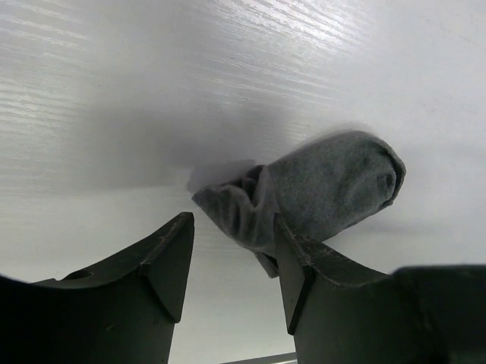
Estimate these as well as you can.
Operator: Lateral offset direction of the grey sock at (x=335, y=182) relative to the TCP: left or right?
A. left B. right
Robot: B.
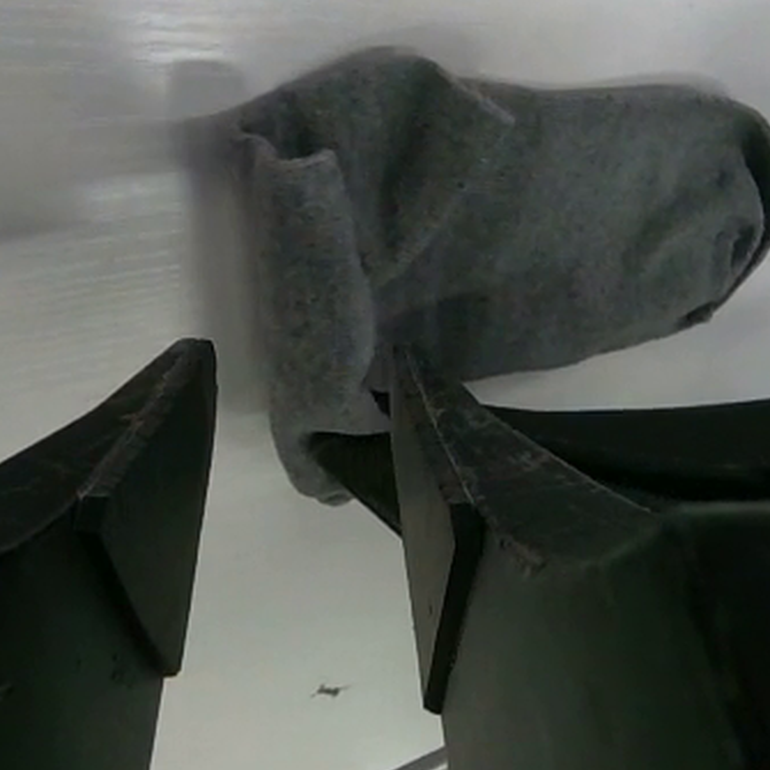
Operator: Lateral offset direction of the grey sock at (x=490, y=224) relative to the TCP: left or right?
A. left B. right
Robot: B.
